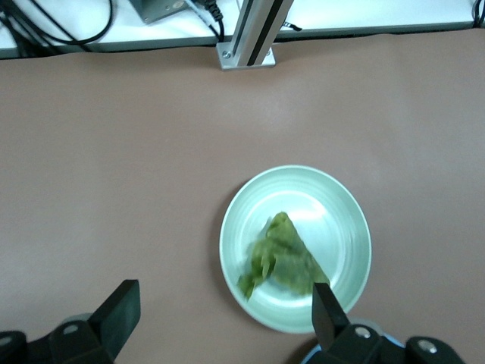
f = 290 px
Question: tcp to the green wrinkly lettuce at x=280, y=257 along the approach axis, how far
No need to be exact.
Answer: ~17cm

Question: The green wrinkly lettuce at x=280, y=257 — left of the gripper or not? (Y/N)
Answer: N

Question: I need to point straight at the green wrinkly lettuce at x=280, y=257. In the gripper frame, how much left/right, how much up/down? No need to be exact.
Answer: 5cm right / 4cm down

